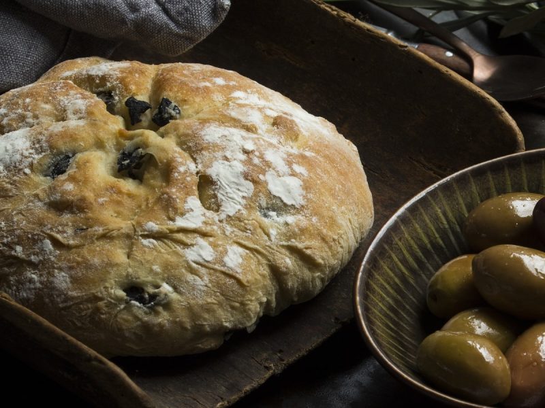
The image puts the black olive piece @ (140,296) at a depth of 42 centimetres.
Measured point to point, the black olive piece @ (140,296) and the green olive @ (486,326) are 13 centimetres apart.
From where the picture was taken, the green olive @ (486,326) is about 41 centimetres away.
